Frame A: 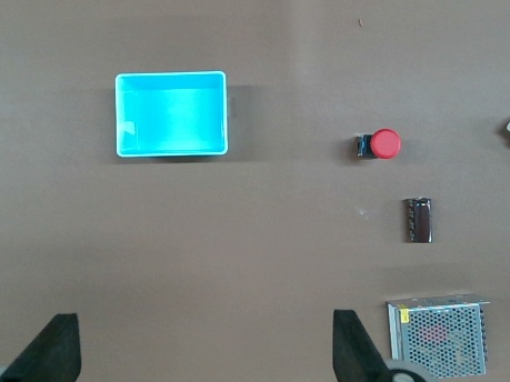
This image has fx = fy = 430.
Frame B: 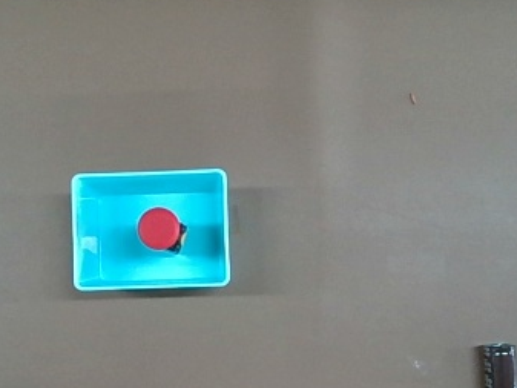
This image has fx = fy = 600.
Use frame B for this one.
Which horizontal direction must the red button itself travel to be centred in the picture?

right

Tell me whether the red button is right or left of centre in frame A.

right

